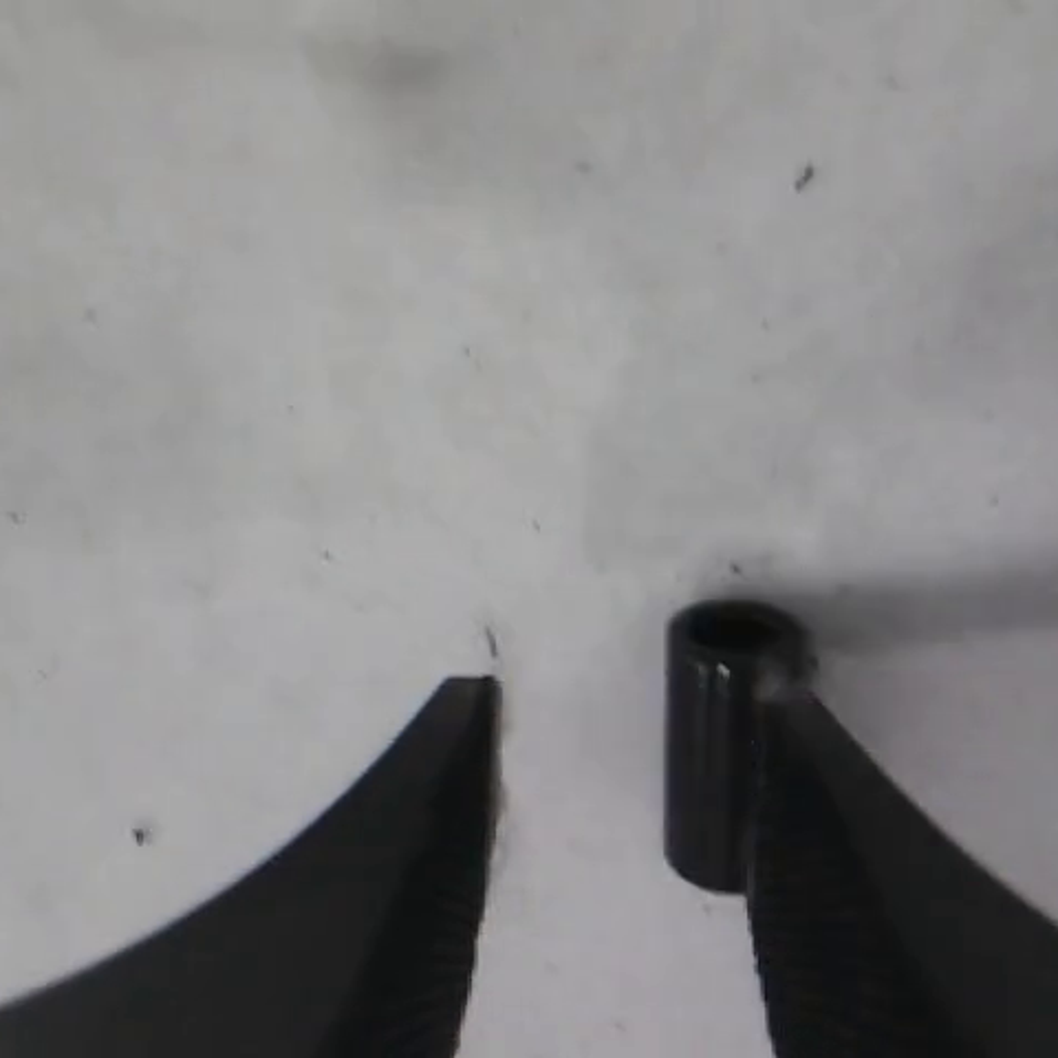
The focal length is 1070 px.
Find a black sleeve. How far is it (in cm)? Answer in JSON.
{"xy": [728, 739], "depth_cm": 13.4}
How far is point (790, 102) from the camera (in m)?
0.12
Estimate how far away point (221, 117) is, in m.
0.14
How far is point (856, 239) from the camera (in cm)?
12.1
